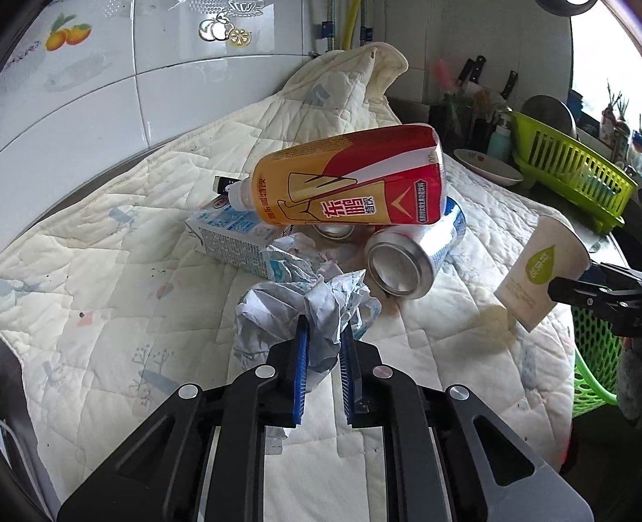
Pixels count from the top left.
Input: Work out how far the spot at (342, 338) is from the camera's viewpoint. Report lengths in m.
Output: Looking through the camera, the spot at (342, 338) is about 0.105 meters away.
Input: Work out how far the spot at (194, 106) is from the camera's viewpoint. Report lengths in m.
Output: Looking through the camera, the spot at (194, 106) is about 0.276 meters away.
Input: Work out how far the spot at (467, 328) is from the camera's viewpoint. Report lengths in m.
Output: Looking through the camera, the spot at (467, 328) is about 0.184 meters away.
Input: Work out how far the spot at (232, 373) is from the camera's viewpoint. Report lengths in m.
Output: Looking through the camera, the spot at (232, 373) is about 0.161 meters away.
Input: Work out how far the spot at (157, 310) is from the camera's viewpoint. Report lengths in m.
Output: Looking through the camera, the spot at (157, 310) is about 0.199 meters away.
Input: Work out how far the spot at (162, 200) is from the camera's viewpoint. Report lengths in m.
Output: Looking through the camera, the spot at (162, 200) is about 0.269 meters away.
